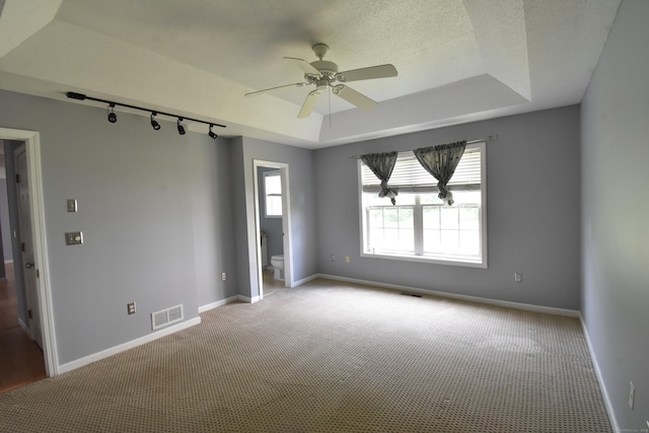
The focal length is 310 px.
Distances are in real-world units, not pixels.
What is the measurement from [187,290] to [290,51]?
2894 millimetres

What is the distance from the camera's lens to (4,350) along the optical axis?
317 cm

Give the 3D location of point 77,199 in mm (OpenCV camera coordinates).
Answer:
(-2264, -158, 2824)

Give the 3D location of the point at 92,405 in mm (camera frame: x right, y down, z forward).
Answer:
(-1738, 1415, 2311)

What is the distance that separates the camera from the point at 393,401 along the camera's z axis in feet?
7.36

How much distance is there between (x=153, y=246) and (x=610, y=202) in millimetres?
4025

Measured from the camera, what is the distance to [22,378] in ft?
8.76

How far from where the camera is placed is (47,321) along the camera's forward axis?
8.75 ft

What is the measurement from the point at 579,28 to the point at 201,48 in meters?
2.69

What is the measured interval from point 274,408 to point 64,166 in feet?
8.96

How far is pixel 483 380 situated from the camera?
8.00 feet

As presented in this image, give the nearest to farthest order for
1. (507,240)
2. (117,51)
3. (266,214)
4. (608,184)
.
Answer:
(608,184), (117,51), (507,240), (266,214)

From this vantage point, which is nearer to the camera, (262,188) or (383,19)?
(383,19)

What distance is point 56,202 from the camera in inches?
107

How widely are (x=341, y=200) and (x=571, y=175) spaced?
3.15 metres

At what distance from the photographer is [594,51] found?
83.6 inches

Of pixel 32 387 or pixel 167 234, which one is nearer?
pixel 32 387

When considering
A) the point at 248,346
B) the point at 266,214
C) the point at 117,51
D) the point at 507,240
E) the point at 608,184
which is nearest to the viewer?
the point at 608,184

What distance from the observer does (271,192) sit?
21.9ft

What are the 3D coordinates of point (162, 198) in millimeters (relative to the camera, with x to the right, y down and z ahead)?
(-1823, -206, 3471)

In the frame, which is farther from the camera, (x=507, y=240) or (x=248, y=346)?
(x=507, y=240)

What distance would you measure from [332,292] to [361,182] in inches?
73.3

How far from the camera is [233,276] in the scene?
4625 millimetres
